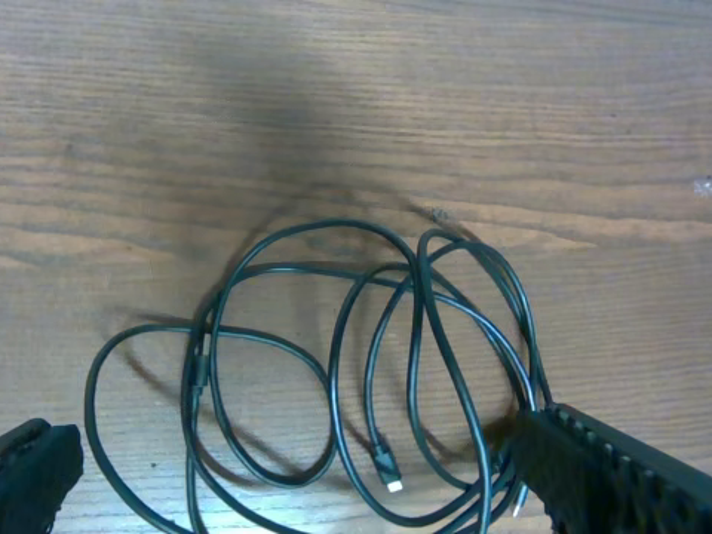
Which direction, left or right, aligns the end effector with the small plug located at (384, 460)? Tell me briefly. Right, I think.
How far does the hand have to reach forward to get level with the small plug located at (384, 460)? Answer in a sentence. That'd be 130 millimeters.
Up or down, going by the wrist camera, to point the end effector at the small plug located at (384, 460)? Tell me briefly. Down, as the camera sees it.
